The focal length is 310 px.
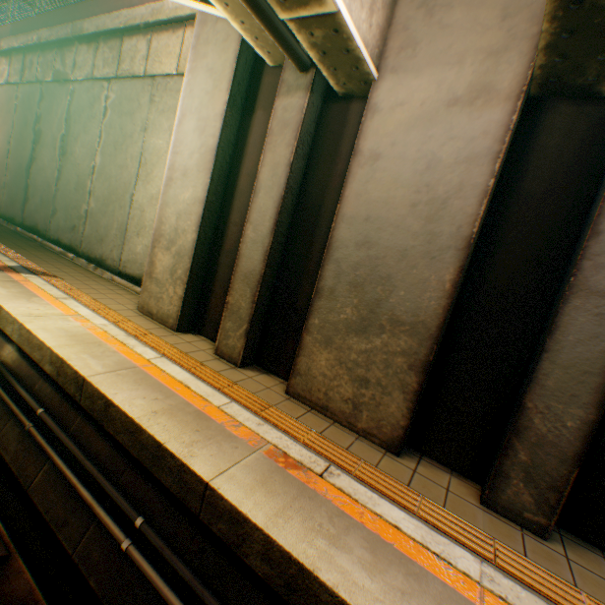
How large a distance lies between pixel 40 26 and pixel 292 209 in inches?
518

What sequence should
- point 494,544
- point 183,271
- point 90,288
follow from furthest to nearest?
point 90,288, point 183,271, point 494,544

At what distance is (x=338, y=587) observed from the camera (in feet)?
6.62

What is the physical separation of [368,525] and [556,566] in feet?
5.46

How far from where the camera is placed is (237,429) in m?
3.34

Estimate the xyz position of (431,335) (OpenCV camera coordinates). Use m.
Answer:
(1.42, 0.37, 3.43)

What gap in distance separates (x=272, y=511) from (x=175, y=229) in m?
4.71

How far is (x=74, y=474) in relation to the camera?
3226 millimetres

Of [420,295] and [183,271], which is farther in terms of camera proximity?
[183,271]

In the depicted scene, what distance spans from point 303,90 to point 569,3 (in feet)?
9.48

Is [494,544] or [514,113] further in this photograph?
[514,113]

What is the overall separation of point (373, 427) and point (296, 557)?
1868 millimetres

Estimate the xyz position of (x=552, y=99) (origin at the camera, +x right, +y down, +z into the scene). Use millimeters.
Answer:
(2569, -2080, 3161)

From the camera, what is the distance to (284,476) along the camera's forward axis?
2850mm

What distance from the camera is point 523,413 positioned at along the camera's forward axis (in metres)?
3.00

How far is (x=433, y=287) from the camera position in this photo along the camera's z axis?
342 centimetres

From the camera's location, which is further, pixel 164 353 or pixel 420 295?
pixel 164 353

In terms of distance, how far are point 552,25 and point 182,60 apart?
22.7 feet

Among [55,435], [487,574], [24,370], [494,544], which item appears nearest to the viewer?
[487,574]

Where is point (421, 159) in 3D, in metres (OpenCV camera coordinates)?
(1.34, -1.60, 3.48)

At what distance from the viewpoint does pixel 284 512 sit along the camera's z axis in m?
2.47

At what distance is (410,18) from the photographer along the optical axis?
354 cm

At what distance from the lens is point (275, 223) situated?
448 cm
